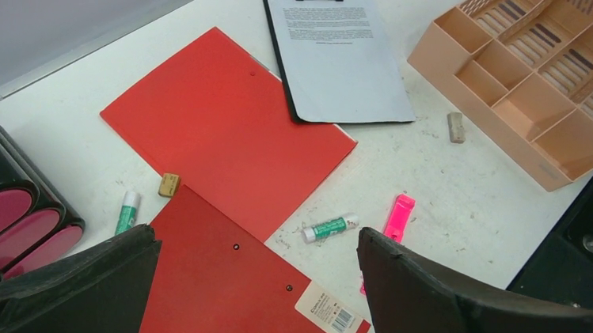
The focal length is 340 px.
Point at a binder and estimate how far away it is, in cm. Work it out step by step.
Pixel: (200, 116)
Opposite edges: (152, 71), (306, 197)
Span in the image = √((306 − 152)² + (197 − 71)²) = 199 px
Actual span ≈ 31.5 cm
Depth = focal length × actual span ÷ span in the image = 340 × 31.5 ÷ 199 = 53.8 cm
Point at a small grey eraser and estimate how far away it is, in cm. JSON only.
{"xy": [457, 130], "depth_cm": 56.6}
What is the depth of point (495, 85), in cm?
54.7
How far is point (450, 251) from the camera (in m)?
0.50
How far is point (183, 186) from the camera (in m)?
0.47
